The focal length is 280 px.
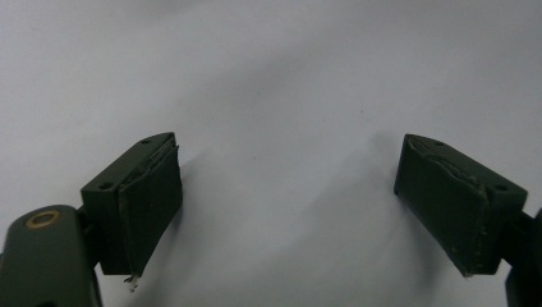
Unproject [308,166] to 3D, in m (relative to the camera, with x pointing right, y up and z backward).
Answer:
(0.015, -0.005, -0.108)

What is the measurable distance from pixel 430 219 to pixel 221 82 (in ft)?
0.316

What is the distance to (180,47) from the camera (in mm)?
133

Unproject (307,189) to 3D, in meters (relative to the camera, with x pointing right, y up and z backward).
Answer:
(0.013, -0.013, -0.103)

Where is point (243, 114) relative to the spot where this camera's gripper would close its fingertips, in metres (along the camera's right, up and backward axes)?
(-0.016, 0.012, -0.010)

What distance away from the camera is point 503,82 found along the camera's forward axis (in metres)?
0.128

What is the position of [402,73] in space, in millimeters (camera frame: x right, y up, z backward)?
(61, 37, -129)

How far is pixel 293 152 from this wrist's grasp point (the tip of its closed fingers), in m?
0.006

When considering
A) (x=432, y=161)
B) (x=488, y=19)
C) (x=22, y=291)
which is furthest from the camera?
(x=488, y=19)

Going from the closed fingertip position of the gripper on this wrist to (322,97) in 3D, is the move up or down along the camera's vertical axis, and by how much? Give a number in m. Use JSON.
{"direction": "up", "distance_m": 0.020}

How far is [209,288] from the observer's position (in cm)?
8.9

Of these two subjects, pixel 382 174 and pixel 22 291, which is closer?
pixel 22 291

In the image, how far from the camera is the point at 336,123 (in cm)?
11.6

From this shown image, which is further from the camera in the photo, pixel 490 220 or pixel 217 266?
pixel 217 266

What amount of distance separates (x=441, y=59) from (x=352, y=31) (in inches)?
1.77

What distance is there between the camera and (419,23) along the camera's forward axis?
0.471 ft

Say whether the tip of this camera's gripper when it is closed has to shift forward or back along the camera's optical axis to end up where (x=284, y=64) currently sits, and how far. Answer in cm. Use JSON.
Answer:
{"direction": "forward", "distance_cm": 2.2}

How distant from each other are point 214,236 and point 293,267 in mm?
29

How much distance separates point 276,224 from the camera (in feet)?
0.321

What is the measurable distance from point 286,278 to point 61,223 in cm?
6.4

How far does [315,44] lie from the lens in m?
0.136

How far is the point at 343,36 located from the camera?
0.139 m

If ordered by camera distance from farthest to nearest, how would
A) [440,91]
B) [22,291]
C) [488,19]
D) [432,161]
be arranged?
[488,19]
[440,91]
[432,161]
[22,291]

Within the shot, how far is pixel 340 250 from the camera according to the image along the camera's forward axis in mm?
94

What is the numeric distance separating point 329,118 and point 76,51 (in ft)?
0.403

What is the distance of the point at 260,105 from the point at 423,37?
3.64 inches

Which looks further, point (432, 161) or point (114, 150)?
point (114, 150)
